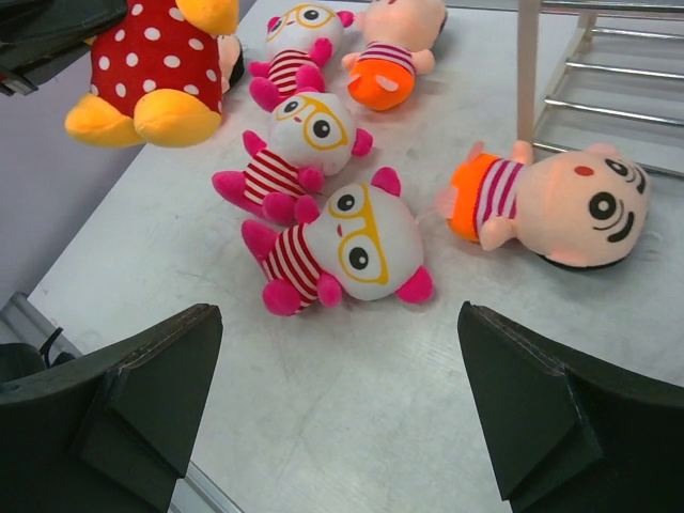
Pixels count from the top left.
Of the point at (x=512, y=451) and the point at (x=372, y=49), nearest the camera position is the point at (x=512, y=451).
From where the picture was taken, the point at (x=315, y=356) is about 0.456 metres away.
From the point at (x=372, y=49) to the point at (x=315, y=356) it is 0.383 metres.
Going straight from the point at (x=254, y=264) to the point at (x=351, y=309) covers 0.151 metres.
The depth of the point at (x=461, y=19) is 0.603 metres.
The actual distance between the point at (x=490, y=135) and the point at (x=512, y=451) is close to 0.460 metres.
